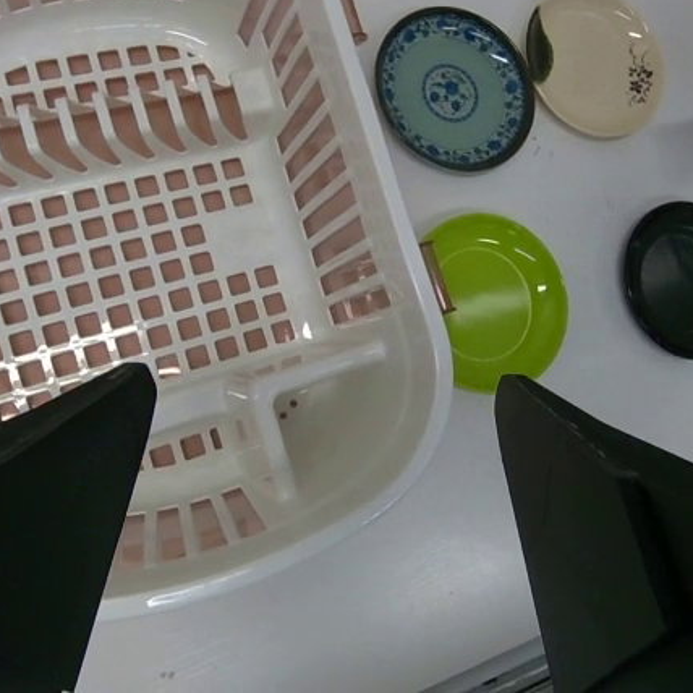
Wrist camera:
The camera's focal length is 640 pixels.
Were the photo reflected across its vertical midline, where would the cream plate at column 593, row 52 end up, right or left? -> left
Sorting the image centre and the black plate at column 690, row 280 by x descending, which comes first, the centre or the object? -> the object
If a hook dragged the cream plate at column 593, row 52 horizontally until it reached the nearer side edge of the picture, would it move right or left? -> right
